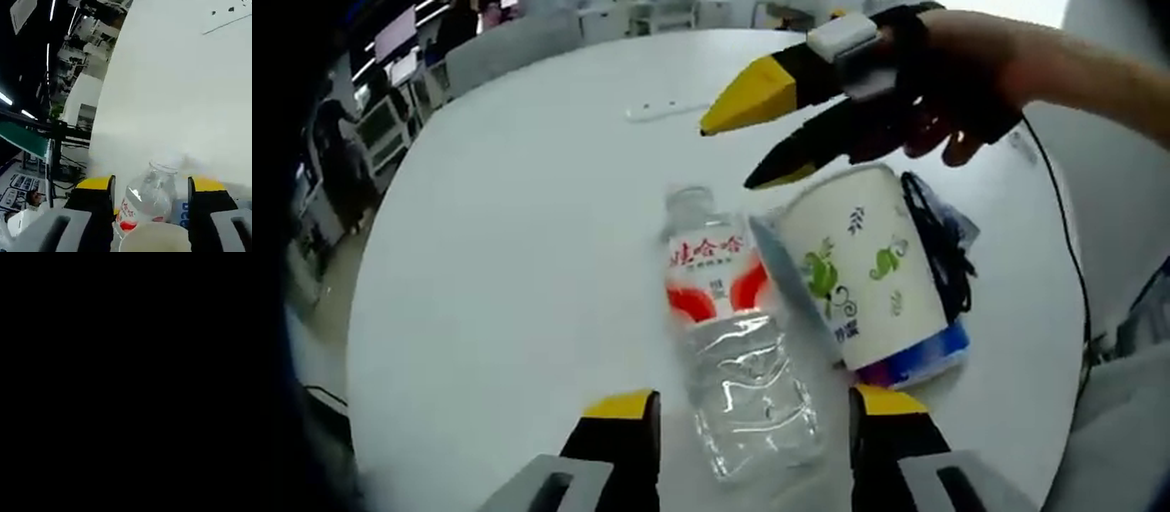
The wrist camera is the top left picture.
Distance of the spot at (206, 32) from the lens?
a) 359 mm
b) 522 mm
c) 170 mm
d) 247 mm
c
The spot at (143, 51) — depth?
a) 337 mm
b) 186 mm
c) 610 mm
d) 103 mm
a
How far from the spot at (212, 117) is the spot at (173, 122)?
a) 63 mm
b) 112 mm
a
Between the spot at (173, 122) and the spot at (46, 124), how much farther out is the latter?
a) 325 mm
b) 191 mm
c) 66 mm
d) 112 mm
a
What's the camera depth reading for the spot at (212, 117)?
a) 306 mm
b) 147 mm
c) 212 mm
d) 441 mm
b
What's the camera's distance to the spot at (173, 213)?
a) 232 mm
b) 397 mm
c) 136 mm
c
